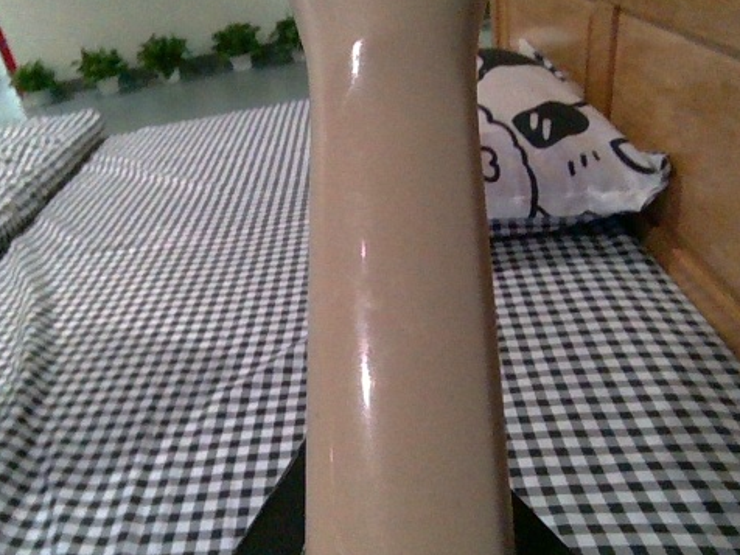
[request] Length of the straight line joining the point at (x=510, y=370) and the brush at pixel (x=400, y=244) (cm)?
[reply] 55 centimeters
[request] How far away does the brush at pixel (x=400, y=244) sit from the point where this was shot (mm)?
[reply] 81 millimeters
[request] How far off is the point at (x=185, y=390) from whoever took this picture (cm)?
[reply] 65 centimeters
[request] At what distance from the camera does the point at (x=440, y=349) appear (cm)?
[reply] 8 centimeters
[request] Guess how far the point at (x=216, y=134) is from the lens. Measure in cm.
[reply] 136 centimeters
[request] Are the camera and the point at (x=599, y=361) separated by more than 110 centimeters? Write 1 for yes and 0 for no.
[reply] 0
